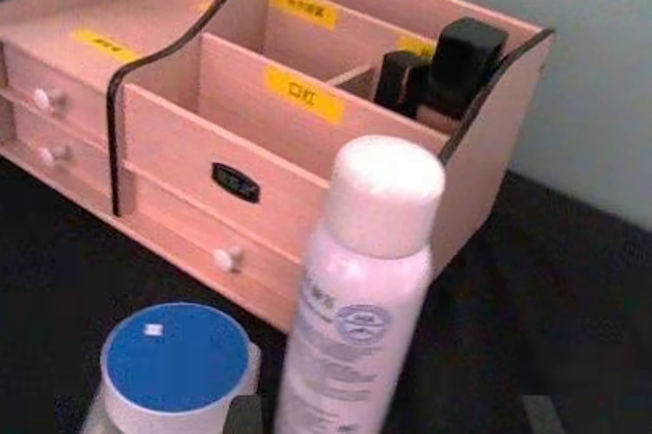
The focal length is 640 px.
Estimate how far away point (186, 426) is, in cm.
21.8
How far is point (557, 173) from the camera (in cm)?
51.1
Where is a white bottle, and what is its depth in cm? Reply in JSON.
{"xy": [367, 262], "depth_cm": 20.0}
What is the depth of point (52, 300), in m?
0.32
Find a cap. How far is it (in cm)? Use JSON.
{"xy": [388, 181], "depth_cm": 18.9}
